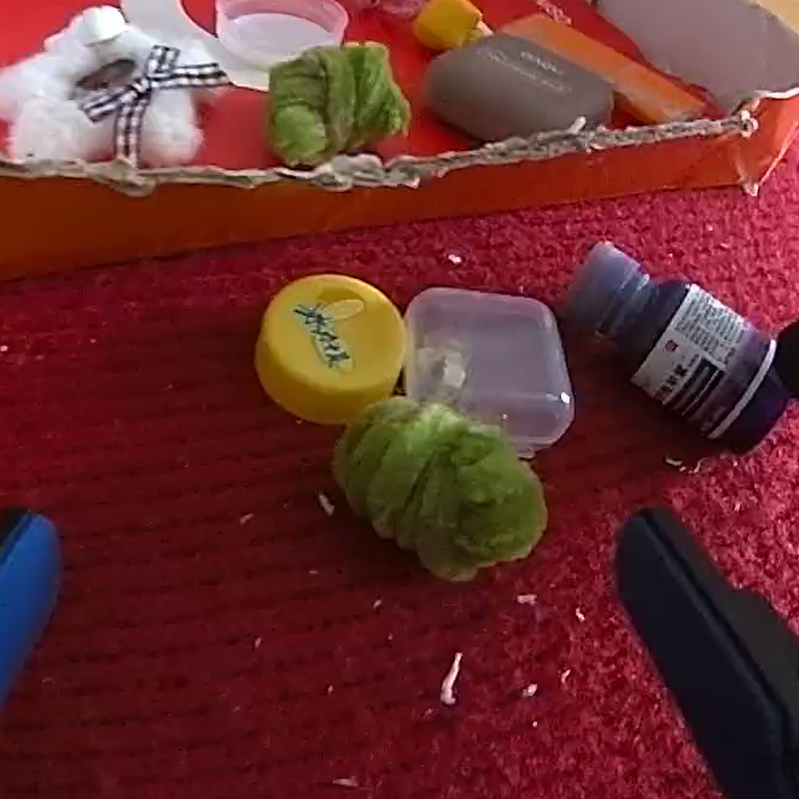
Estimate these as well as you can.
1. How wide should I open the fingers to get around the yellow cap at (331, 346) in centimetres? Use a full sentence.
The physical width of the yellow cap at (331, 346) comes out to 2.8 cm.
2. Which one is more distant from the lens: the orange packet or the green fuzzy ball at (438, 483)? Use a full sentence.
Between the orange packet and the green fuzzy ball at (438, 483), the more distant from the lens is the orange packet.
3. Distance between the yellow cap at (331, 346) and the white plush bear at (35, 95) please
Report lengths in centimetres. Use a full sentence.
In the real scene, the yellow cap at (331, 346) and the white plush bear at (35, 95) are separated by 9.6 cm, point to point.
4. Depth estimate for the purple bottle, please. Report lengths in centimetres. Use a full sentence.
The estimated depth of the purple bottle from the camera is 14.6 cm.
